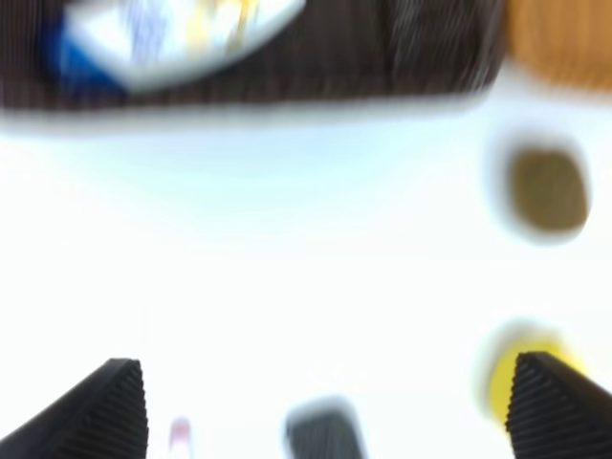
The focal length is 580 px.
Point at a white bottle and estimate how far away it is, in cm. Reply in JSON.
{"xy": [172, 29], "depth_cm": 34.4}
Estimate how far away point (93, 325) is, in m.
0.36
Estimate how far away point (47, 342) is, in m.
0.36
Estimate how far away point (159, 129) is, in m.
0.37
